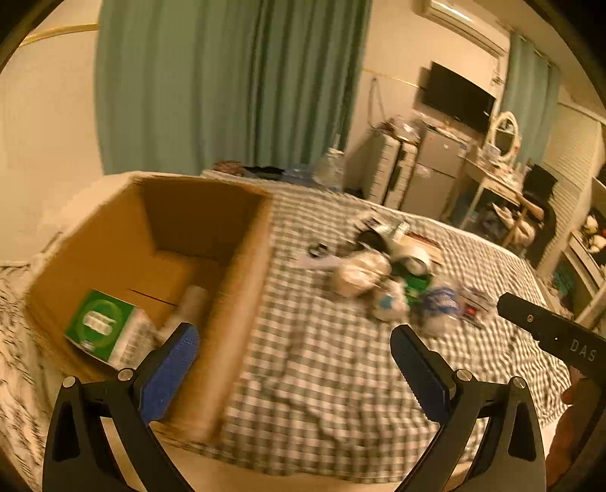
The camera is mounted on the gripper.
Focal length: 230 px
> Report the depth value at the checked cloth at pixel (322, 359).
From the viewpoint of this photo, the checked cloth at pixel (322, 359) is 283 mm away.
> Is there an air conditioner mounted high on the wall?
Yes, there is.
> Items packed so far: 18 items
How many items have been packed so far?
18 items have been packed so far.
> Is the open cardboard box at pixel (242, 265) nearer to the point the photo was taken from than the point at pixel (189, 307)? Write 1 for yes and 0 for no.
1
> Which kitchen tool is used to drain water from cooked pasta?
A colander.
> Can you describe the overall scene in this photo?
A gripper's dark jaws reach over a bed or similar soft surface with a checked cover, where an open cardboard box sits beside a pile of assorted small items. Behind it is a room with green curtains, a wall-mounted screen, a small fridge and a white dressing table with a mirror.
